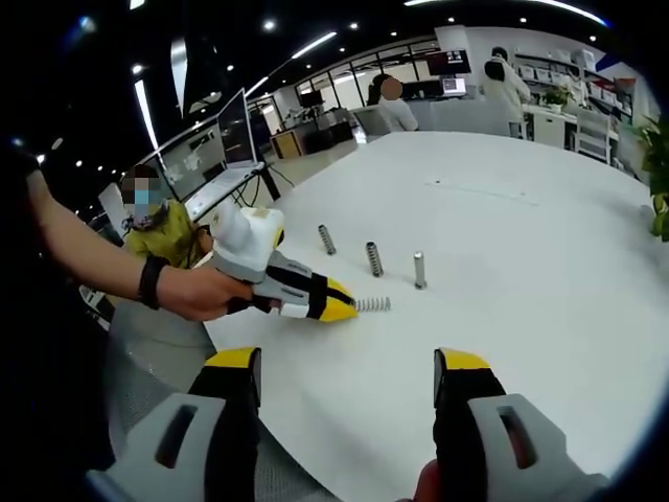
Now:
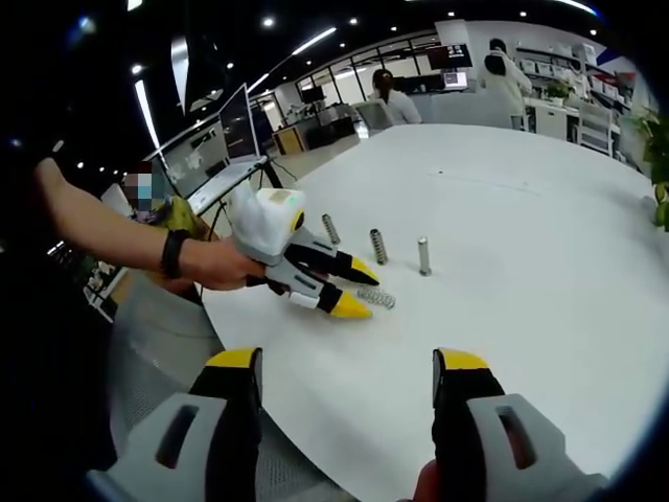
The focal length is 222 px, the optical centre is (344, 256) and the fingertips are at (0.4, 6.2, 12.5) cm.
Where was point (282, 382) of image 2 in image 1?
[277, 391]
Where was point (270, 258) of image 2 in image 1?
[255, 275]
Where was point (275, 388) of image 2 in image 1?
[270, 399]
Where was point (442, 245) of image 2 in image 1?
[438, 257]
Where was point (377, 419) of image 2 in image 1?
[372, 425]
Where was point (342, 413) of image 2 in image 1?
[337, 420]
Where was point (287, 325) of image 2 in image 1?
[281, 337]
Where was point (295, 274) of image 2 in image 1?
[281, 287]
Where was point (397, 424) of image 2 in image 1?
[392, 429]
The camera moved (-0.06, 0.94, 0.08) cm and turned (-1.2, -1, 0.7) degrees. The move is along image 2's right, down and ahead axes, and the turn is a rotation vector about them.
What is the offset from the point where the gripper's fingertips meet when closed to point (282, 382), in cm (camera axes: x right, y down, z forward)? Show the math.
Match in image 1: (277, 391)
Lens distortion: too large to triangulate
Depth ≈ 22.9 cm
Right of the camera ≈ -7.4 cm
Down from the camera ≈ 15.1 cm
Offset = (right, down, depth) - fingertips = (-7.4, 15.1, 22.9) - (0.4, 6.2, 12.5) = (-7.8, 8.9, 10.4) cm
Between the fingers? no
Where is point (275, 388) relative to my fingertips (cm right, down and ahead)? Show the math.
Match in image 1: (270, 399)
Lens distortion: too large to triangulate
Depth ≈ 22.5 cm
Right of the camera ≈ -8.3 cm
Down from the camera ≈ 16.0 cm
Offset = (right, down, depth) - fingertips = (-8.3, 16.0, 22.5) - (0.4, 6.2, 12.5) = (-8.7, 9.8, 10.0) cm
Between the fingers? no
